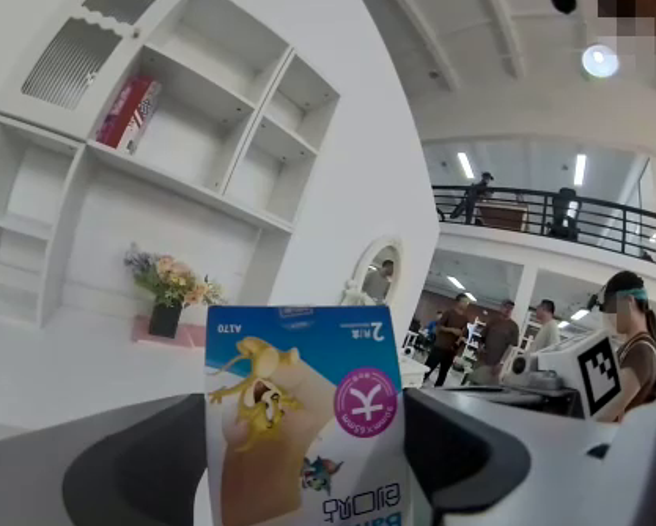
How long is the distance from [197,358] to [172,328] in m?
0.133

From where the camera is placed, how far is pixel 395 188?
171.5 centimetres

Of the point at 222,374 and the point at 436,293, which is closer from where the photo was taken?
the point at 222,374

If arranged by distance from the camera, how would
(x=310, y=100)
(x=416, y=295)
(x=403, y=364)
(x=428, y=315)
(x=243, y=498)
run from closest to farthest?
(x=243, y=498), (x=310, y=100), (x=403, y=364), (x=416, y=295), (x=428, y=315)

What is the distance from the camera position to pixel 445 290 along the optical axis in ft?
18.159

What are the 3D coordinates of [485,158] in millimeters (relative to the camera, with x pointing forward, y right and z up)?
(4517, 3394, 2291)

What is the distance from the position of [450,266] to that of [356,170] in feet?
15.091

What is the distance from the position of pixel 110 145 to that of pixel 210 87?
1.115ft

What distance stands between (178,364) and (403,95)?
7.105 ft

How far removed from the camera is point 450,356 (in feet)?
10.092

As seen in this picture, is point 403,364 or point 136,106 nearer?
point 136,106

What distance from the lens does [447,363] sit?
10.062 ft

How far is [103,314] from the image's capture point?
2.006 ft

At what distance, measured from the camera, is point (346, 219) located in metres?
1.399

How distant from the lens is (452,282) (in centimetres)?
547.8

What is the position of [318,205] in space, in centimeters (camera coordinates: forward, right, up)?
(122.4, -4.7, 30.0)

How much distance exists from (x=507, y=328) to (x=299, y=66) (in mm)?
3551

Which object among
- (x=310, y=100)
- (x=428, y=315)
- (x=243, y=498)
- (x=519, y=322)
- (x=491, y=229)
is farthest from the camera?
(x=428, y=315)

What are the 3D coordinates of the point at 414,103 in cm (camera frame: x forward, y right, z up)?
(501.3, 207.8, 379.2)

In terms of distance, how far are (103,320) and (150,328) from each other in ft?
0.582

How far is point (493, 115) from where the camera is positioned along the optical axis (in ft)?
12.767

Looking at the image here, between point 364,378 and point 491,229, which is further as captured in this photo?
point 491,229

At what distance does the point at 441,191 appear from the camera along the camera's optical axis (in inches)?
191.43
